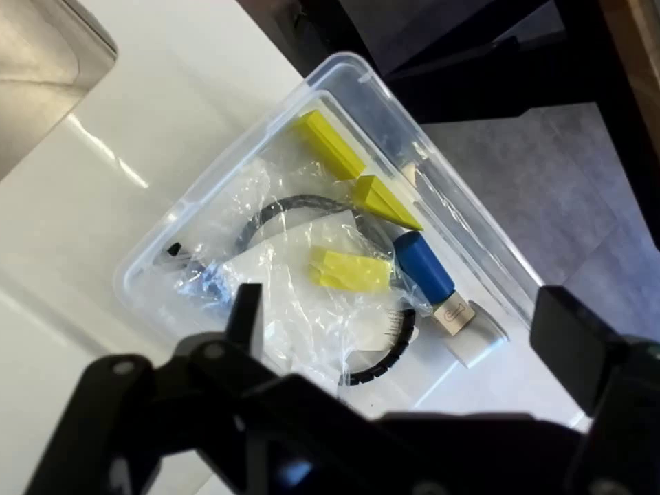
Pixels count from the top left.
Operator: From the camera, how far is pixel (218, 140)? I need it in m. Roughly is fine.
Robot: 0.39 m
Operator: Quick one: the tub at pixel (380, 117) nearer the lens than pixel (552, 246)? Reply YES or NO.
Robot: YES
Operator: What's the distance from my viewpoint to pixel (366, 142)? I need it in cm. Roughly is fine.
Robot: 42 cm
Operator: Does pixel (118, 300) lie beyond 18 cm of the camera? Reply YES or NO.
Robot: YES
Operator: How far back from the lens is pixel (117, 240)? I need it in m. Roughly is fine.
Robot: 0.39 m
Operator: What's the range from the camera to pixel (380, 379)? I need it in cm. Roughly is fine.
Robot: 47 cm
